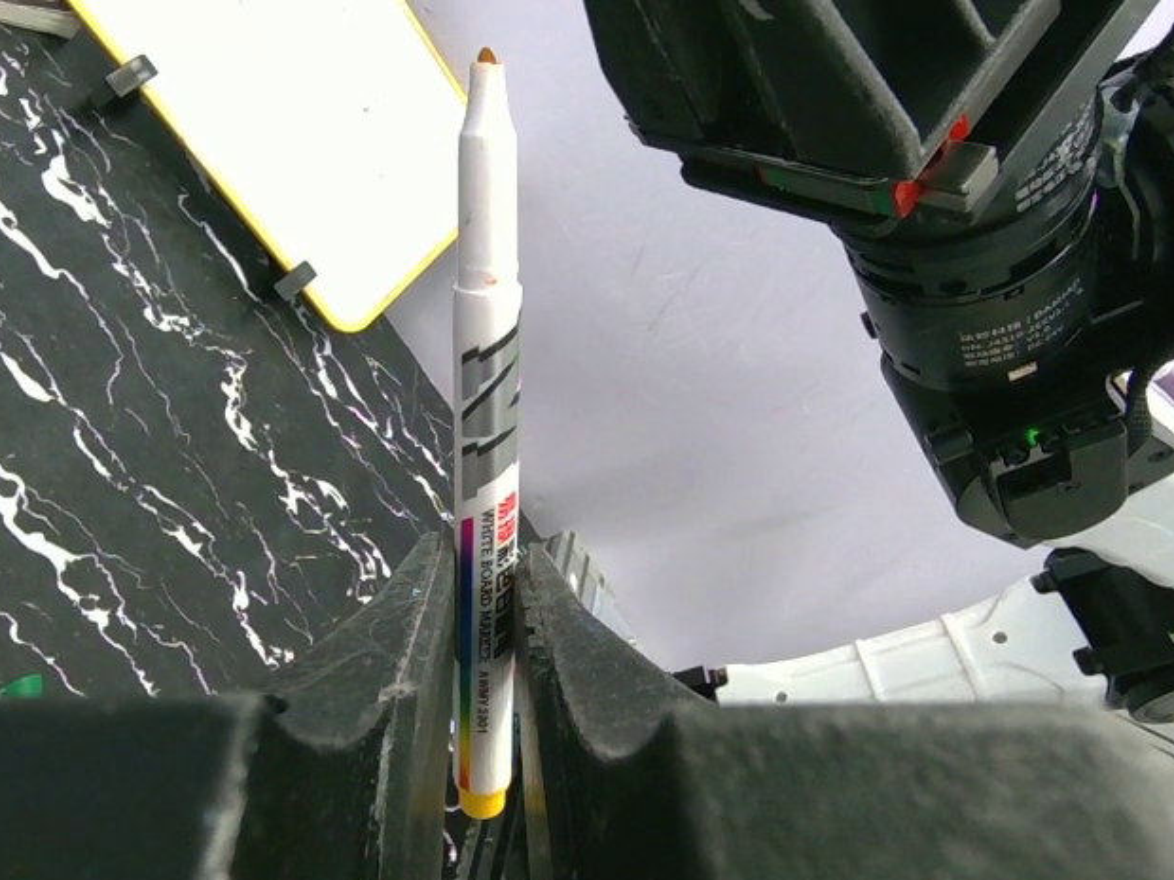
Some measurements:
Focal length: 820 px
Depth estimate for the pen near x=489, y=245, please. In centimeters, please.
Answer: 11.2
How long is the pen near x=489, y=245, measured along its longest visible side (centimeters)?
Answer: 12.3
